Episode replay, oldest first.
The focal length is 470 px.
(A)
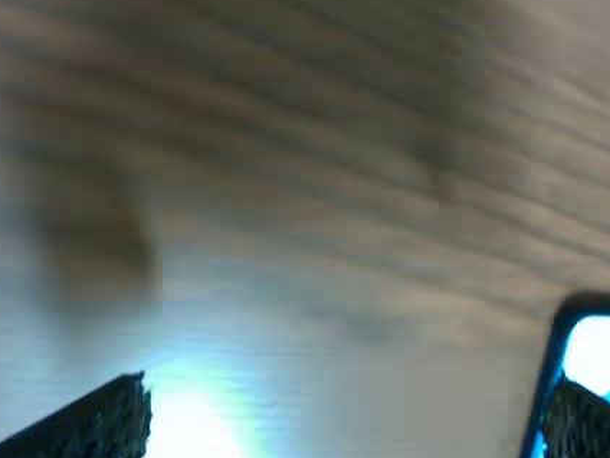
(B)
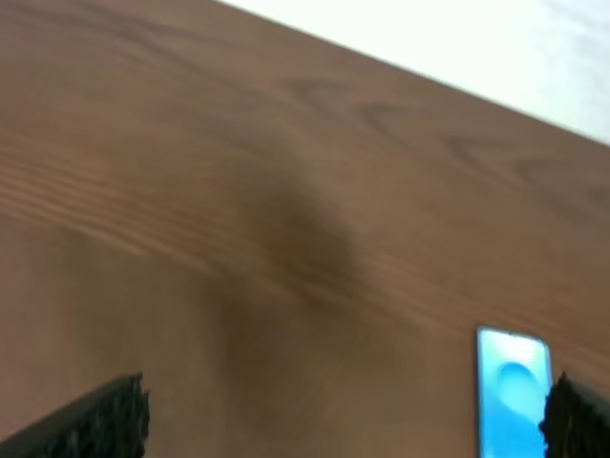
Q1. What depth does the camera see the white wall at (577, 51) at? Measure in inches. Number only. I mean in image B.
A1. 20.7

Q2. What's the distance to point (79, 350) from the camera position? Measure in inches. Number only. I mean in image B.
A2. 14.1

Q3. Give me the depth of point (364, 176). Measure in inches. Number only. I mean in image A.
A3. 4.9

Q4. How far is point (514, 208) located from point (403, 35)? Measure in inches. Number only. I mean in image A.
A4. 2.4

